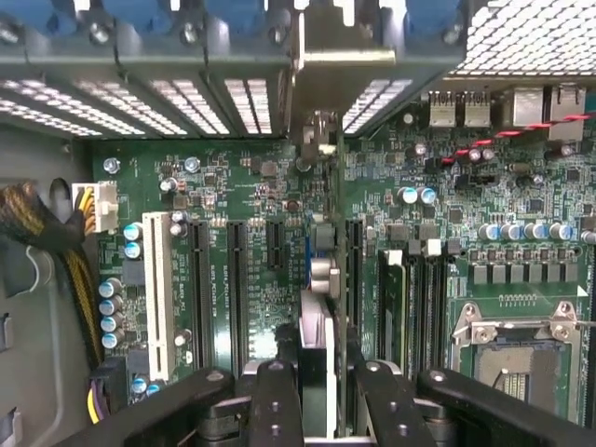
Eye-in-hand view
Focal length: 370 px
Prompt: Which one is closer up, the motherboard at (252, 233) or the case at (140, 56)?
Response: case

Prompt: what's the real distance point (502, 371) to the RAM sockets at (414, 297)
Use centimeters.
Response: 6.9

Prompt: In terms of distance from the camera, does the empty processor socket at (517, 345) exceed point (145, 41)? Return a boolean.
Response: true

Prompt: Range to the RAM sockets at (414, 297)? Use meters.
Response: 0.199

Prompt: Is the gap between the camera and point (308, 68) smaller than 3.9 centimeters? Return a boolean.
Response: false

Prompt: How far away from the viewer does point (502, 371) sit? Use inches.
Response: 8.1

